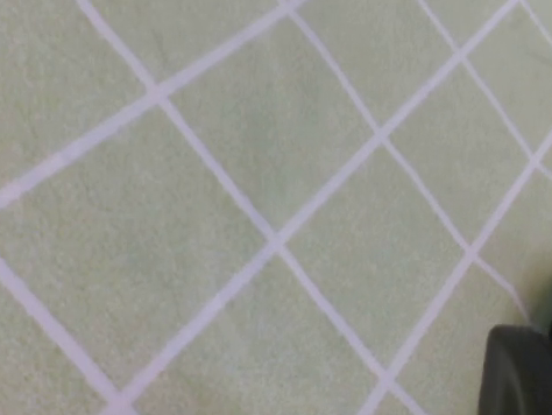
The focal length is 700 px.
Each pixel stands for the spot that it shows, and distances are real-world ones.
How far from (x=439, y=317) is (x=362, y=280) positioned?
2.4cm

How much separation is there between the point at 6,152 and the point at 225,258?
0.045 meters

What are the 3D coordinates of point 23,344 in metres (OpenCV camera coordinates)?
(-0.040, 0.022, 0.112)

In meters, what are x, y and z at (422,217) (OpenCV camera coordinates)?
(0.036, 0.002, 0.176)

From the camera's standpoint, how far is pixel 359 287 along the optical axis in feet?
0.514

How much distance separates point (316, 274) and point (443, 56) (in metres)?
0.085

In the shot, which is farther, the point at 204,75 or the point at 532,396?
the point at 204,75

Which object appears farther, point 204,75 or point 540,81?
point 540,81

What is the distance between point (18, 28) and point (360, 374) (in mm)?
96

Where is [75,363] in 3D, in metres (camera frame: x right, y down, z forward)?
(-0.033, 0.026, 0.116)

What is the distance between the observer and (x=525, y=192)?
20.3 cm

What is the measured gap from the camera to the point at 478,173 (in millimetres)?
194

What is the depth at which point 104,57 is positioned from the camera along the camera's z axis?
0.139m

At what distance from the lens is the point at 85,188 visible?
12.7cm

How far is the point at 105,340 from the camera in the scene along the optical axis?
4.72 inches

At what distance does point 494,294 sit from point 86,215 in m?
0.108

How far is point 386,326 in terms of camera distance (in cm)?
15.7

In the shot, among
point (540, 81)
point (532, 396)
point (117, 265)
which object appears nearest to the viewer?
point (532, 396)

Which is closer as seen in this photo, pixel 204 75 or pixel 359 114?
pixel 204 75

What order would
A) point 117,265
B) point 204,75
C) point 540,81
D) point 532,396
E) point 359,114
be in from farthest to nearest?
1. point 540,81
2. point 359,114
3. point 204,75
4. point 117,265
5. point 532,396

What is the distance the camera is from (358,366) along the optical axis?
14.9 centimetres

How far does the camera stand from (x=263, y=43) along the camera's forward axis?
0.164m
